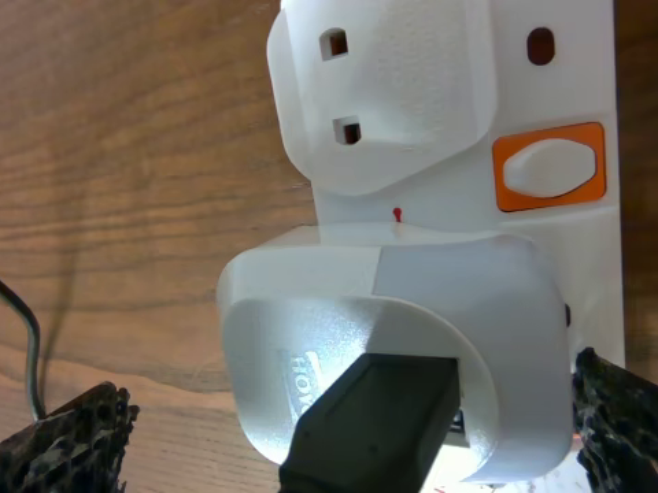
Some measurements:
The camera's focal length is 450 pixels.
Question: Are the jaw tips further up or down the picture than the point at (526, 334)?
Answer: down

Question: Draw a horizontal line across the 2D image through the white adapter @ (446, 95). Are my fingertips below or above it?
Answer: below

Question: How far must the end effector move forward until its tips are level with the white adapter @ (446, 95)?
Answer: 0.02 meters

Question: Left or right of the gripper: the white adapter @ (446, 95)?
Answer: right

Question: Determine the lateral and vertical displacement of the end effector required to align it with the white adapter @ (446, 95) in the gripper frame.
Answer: right: 0.02 meters, up: 0.06 meters

